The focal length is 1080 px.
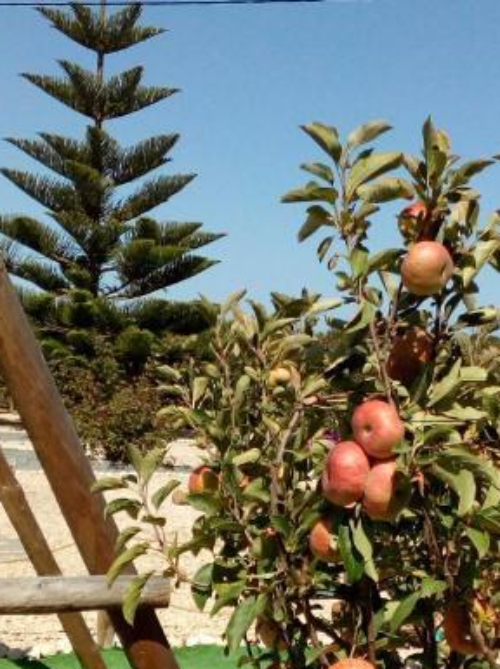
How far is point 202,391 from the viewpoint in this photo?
7.50 feet

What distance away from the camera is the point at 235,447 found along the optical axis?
219cm

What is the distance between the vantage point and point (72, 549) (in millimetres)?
11716

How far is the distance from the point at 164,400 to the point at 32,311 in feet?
17.4

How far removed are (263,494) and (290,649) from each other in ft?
1.06

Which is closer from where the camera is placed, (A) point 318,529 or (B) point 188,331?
(A) point 318,529

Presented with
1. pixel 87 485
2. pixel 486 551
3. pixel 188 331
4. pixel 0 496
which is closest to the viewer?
pixel 486 551

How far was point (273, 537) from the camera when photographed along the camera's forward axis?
205cm

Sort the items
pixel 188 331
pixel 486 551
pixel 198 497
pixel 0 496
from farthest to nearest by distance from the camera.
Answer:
pixel 188 331, pixel 0 496, pixel 198 497, pixel 486 551

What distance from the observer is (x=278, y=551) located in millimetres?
2064

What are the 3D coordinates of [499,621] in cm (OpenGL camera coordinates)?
(49, -56, -204)

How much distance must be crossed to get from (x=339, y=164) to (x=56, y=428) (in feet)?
5.02

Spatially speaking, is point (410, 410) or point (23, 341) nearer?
point (410, 410)

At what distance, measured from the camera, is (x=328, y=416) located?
210cm

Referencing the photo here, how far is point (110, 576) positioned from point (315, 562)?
2.08 feet

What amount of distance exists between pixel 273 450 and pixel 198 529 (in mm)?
231

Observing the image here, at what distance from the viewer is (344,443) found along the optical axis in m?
1.80

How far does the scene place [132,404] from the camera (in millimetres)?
19423

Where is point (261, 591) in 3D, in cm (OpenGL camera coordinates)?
(2, -49, -203)

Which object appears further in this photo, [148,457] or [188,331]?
[188,331]

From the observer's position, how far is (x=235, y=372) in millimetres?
2352

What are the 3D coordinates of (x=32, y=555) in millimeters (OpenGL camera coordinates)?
(-1249, -1259, -6089)

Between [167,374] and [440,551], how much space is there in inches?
34.1
